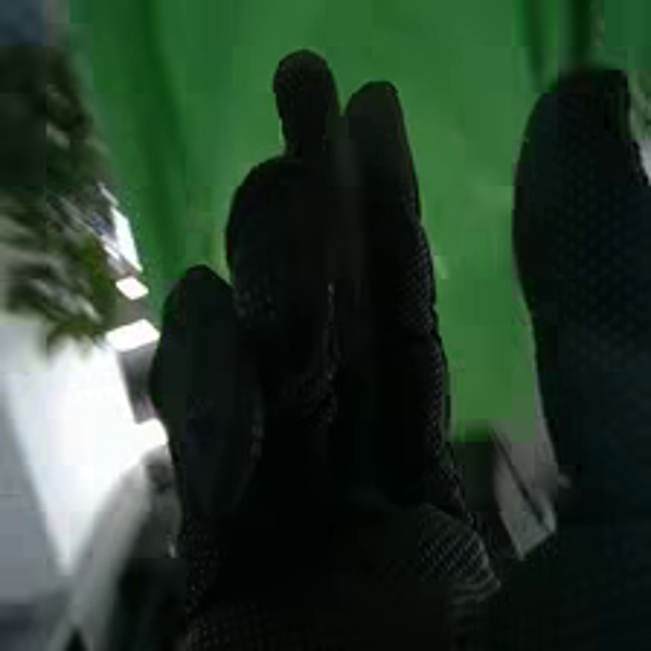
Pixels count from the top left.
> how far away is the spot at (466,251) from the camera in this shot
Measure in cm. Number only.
129.9
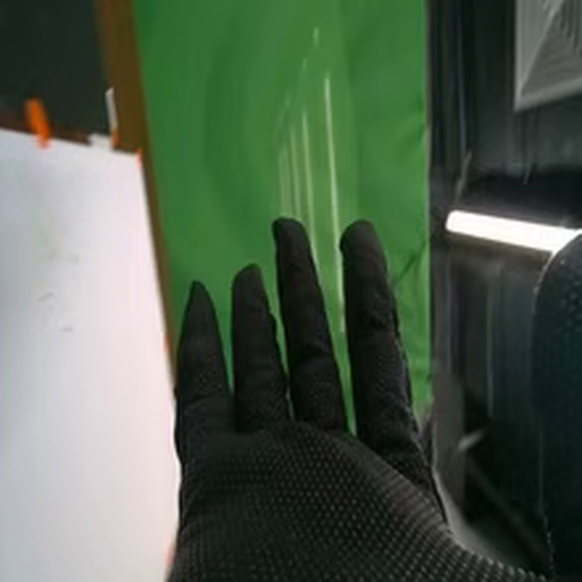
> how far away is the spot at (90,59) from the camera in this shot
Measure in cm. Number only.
30.3
